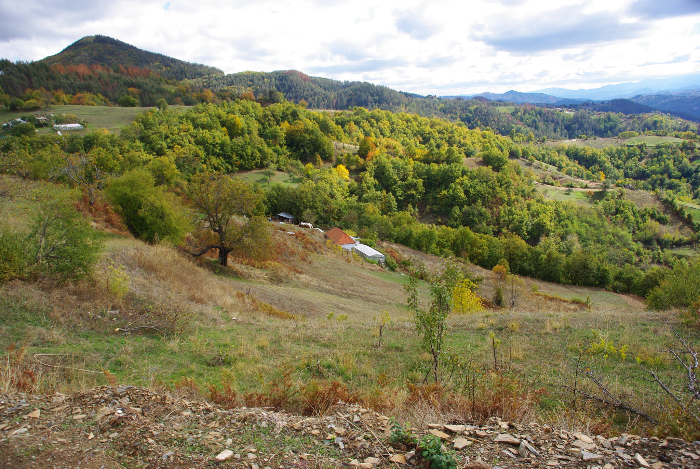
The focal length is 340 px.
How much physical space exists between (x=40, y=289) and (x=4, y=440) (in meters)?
6.83

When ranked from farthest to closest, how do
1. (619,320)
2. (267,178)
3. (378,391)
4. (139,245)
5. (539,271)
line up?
(267,178), (539,271), (139,245), (619,320), (378,391)

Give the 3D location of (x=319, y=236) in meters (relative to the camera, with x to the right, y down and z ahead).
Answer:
(-3.41, 0.27, 37.41)

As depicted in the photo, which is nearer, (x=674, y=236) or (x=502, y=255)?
(x=502, y=255)

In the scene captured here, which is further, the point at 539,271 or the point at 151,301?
the point at 539,271

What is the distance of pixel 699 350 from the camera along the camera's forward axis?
7855mm

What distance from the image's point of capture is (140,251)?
1441cm

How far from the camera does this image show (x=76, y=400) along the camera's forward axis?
427 centimetres

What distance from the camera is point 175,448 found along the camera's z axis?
358 centimetres

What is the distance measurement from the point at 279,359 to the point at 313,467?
427 cm

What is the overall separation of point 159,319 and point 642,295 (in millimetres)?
51634

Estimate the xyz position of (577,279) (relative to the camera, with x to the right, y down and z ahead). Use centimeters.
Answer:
(2993, 590, 4419)

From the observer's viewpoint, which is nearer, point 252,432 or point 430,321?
point 252,432

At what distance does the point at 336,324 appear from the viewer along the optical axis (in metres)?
11.3

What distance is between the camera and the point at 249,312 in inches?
477

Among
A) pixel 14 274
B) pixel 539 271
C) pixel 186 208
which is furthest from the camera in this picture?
pixel 539 271

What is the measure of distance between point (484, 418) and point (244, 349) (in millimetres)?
5535

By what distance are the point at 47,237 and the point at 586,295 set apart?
43.5 meters

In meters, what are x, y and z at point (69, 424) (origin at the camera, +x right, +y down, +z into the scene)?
(-3.20, 2.17, 3.83)

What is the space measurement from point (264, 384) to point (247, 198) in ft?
48.3

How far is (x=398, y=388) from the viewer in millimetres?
6078

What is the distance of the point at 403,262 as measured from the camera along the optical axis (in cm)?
3894

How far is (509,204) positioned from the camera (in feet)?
253
